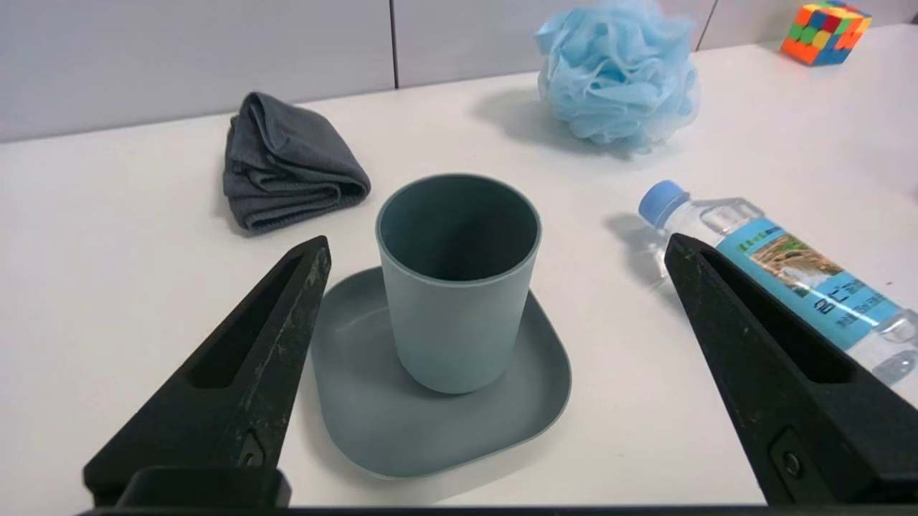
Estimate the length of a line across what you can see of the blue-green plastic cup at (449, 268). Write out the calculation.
Actual size ≈ 11.2 cm
Opposite edges: (421, 384), (472, 175)
Size in the image = sqrt((472 - 421)^2 + (384 - 175)^2) = 215 px
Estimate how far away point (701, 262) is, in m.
0.106
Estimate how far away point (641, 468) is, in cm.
23.4
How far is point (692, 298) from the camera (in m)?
0.110
